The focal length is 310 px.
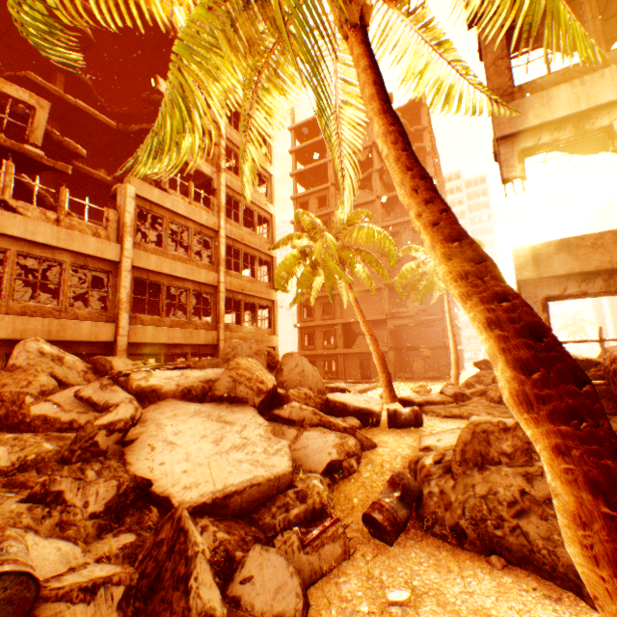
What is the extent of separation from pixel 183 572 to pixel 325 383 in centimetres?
2094

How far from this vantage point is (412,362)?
28453 millimetres

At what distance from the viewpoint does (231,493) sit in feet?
15.2

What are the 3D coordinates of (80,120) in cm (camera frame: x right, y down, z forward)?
(-1230, -1017, 1664)

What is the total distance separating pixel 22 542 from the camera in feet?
8.42

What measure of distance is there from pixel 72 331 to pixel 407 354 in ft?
108

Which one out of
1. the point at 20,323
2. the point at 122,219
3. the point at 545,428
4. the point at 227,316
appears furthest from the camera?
the point at 227,316

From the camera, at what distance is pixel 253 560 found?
3561 mm

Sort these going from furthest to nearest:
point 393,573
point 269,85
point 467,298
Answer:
point 269,85, point 393,573, point 467,298

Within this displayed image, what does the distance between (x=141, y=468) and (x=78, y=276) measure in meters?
12.6

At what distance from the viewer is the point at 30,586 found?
6.91ft

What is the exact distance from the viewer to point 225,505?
4590mm

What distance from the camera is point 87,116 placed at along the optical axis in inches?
647

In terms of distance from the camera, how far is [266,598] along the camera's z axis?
3.24 metres

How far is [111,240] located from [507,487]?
530 inches

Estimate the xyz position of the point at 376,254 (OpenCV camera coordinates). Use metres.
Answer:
(6.84, -5.38, 31.05)

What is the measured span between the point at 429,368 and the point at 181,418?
35.0m

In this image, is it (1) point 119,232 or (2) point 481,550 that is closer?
(2) point 481,550

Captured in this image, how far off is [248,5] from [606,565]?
5033mm

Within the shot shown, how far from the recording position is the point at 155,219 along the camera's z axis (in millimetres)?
15281

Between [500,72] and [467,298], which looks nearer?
[467,298]

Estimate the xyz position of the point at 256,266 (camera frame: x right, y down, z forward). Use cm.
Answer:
(-322, -261, 1923)
